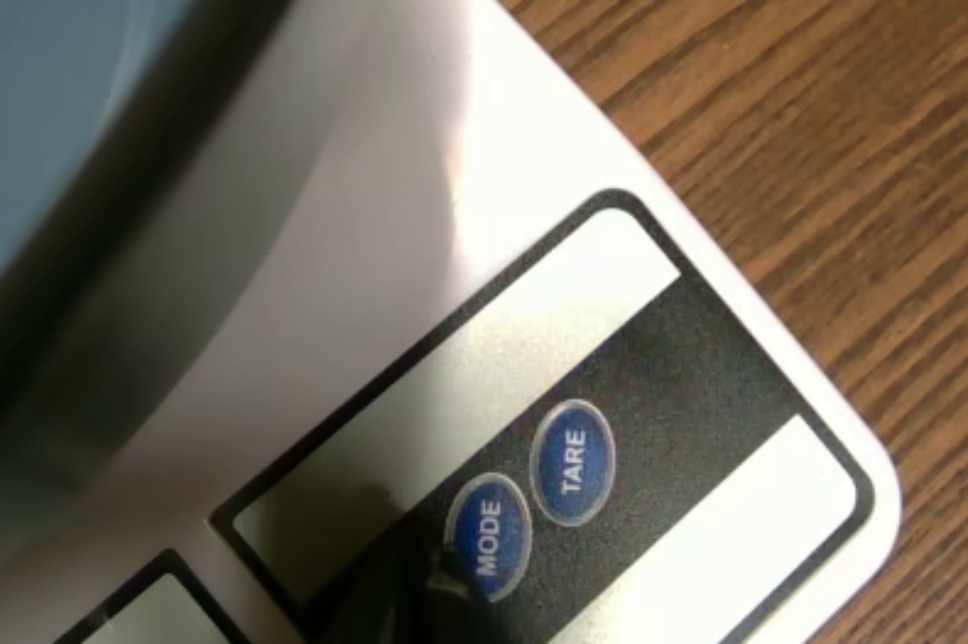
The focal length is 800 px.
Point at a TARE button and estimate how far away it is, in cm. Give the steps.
Position in the image: (574, 441)
Edge pixels: (573, 400), (573, 525)
Apparent size = 525 - 400 = 125 px
True size ≈ 1.6 cm
Distance from the camera = focal length * true size / apparent size = 800 * 1.6 / 125 = 10.2 cm
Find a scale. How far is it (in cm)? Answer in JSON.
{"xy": [503, 368], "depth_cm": 10.2}
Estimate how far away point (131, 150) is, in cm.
10.1
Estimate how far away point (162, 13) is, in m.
0.105
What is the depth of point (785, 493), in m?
0.103
